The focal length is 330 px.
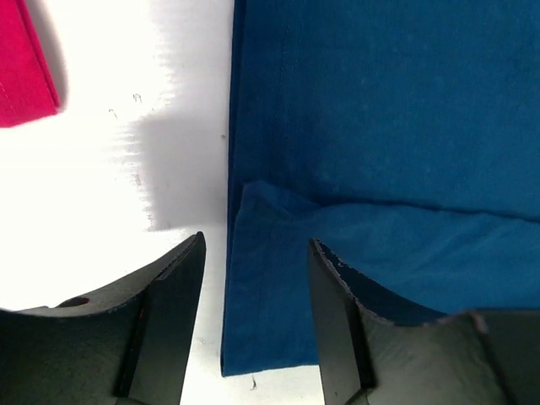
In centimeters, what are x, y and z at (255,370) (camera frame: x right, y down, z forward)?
(-0.9, 10.8, 21.3)

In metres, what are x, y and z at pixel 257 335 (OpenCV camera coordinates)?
(-0.007, 0.081, 0.205)

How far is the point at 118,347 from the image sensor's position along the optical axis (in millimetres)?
68

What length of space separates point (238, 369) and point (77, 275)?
114 mm

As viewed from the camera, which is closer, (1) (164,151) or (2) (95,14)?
(2) (95,14)

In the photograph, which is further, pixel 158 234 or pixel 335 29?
pixel 158 234

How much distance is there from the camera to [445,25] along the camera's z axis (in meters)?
0.158

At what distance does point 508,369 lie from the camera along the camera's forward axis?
31mm

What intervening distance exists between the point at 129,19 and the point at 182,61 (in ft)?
0.081

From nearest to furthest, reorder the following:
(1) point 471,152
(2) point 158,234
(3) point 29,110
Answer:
(3) point 29,110
(2) point 158,234
(1) point 471,152

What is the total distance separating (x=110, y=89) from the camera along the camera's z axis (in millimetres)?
139

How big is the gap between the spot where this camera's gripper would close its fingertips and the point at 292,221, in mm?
37

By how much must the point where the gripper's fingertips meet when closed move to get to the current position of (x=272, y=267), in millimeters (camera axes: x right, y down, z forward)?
(8, 18, 38)

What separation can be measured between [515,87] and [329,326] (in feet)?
0.568

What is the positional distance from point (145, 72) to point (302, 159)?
8.3 centimetres

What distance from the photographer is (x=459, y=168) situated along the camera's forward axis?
7.55 inches

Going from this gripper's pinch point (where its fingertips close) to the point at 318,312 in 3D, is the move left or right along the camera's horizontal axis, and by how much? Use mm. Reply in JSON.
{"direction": "right", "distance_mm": 25}

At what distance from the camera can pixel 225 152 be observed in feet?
0.526

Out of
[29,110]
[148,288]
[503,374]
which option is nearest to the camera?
[503,374]

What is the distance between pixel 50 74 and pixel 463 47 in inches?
7.52

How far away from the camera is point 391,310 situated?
0.072m

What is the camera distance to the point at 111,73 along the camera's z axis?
13.7 centimetres

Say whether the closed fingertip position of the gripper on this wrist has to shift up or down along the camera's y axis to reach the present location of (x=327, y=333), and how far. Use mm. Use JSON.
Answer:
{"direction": "down", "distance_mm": 23}

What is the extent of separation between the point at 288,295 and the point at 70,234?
0.122 metres

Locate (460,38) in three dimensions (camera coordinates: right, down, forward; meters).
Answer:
(0.095, -0.082, 0.162)

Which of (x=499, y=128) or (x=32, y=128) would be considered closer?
(x=32, y=128)

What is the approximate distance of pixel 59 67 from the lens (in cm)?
13.2
